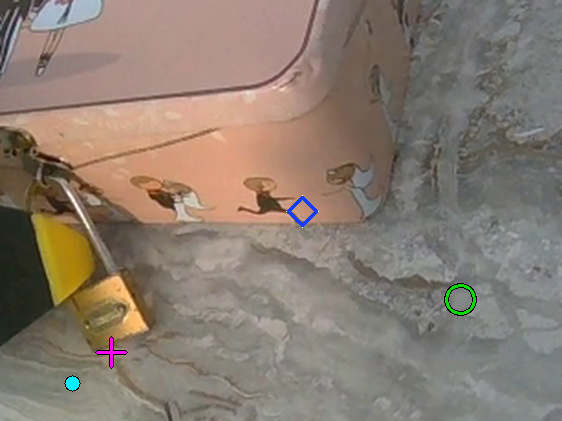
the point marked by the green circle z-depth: 24.7 cm
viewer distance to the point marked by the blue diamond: 27.0 cm
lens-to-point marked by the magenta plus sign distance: 29.0 cm
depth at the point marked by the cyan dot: 29.0 cm
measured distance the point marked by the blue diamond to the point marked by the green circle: 6.4 cm
